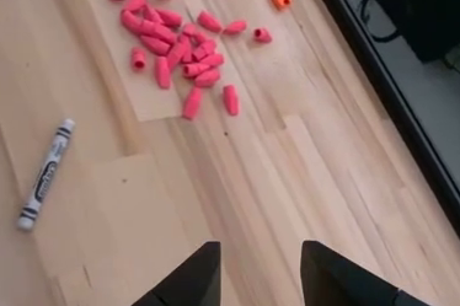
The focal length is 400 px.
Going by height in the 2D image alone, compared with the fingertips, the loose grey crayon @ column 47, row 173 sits higher.
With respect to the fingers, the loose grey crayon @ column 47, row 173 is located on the left.
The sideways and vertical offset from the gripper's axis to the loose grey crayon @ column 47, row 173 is 124 millimetres left and 25 millimetres down.
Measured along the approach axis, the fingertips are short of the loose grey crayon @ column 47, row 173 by 141 millimetres.
